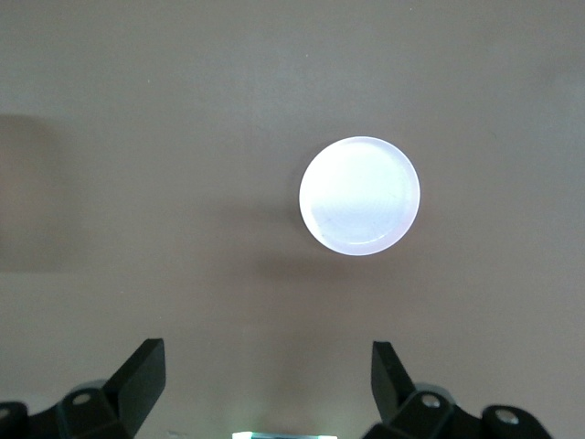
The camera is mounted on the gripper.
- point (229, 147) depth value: 55.0cm
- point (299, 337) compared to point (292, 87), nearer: Point (292, 87)
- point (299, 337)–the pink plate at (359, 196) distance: 26.6cm
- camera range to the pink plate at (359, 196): 55.9cm
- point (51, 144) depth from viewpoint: 55.5cm
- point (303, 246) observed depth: 58.2cm
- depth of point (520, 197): 55.6cm
